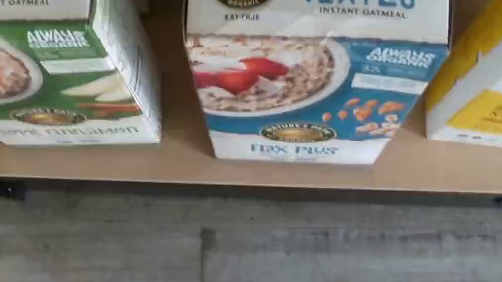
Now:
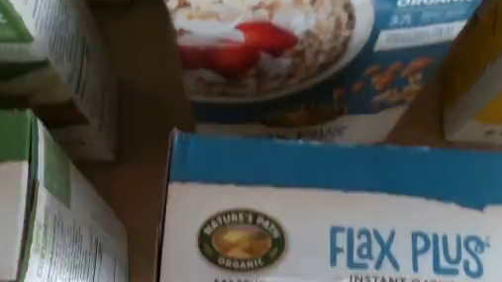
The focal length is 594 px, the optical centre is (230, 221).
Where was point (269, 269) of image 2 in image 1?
[263, 6]
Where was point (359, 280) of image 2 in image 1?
[326, 11]
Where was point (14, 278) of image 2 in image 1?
[87, 16]
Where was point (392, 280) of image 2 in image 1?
[349, 10]
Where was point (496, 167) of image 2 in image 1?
out of view
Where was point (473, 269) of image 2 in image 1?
[407, 2]
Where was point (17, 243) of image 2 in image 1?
out of view
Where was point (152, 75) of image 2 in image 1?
out of view
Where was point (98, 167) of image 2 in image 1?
hidden
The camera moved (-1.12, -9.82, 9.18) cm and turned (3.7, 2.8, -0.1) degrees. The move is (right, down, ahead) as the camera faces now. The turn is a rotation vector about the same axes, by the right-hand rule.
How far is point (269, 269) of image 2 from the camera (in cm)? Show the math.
In image 1: (263, 6)
Lens distortion: small
With the camera's turn undone = (263, 6) rotated by (-3.7, -2.8, 0.1) degrees = (234, 49)
Shift in y = 49 - 269 = -220 px
Pixels from centre = 49 - 221 = -172 px
Depth = (focal length · move down - pixels from centre · move ahead) / shift = (594 · (-9.82) - (-172) · 9.18) / (-220) = (-5833.08 - (-1578.96)) / (-220) = -4254.12 / (-220) = 19.3 cm
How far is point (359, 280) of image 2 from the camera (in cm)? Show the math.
In image 1: (326, 11)
Lens distortion: small
With the camera's turn undone = (326, 11) rotated by (-3.7, -2.8, 0.1) degrees = (295, 55)
Shift in y = 55 - 280 = -225 px
Pixels from centre = 55 - 221 = -166 px
Depth = (focal length · move down - pixels from centre · move ahead) / shift = (594 · (-9.82) - (-166) · 9.18) / (-225) = (-5833.08 - (-1523.88)) / (-225) = -4309.2 / (-225) = 19.2 cm
